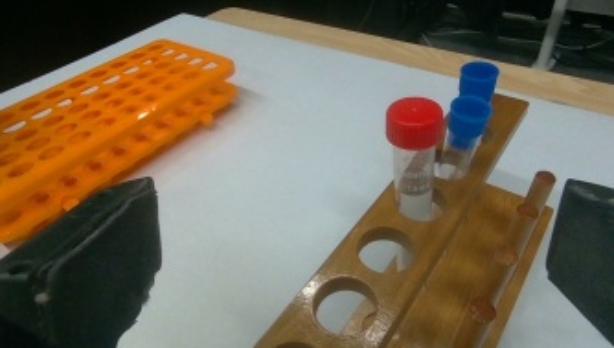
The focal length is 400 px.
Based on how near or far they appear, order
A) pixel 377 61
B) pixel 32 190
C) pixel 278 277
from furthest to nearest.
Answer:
pixel 377 61 > pixel 32 190 > pixel 278 277

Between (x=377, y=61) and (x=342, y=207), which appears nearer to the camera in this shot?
(x=342, y=207)

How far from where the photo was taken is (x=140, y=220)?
77mm

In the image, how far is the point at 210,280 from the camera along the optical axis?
0.257m

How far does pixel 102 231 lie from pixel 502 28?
87.34 inches

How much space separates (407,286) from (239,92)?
13.10 inches

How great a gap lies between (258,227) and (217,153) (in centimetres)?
10.0

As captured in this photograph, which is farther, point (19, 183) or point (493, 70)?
point (19, 183)

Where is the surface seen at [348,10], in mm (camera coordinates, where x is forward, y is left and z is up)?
(1553, -163, 641)

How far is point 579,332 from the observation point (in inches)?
8.23

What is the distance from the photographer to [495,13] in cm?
153.9

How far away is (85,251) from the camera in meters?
0.063

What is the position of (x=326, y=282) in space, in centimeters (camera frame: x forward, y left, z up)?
(15.0, -0.7, -4.1)

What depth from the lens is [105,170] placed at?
12.61 inches

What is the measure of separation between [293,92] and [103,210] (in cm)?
36.4

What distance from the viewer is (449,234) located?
0.165 metres

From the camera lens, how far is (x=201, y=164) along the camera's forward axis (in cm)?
34.6

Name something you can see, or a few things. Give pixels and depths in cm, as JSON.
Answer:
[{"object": "wooden rack", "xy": [399, 290], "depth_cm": 14.4}, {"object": "orange rack", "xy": [89, 124], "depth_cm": 32.2}]
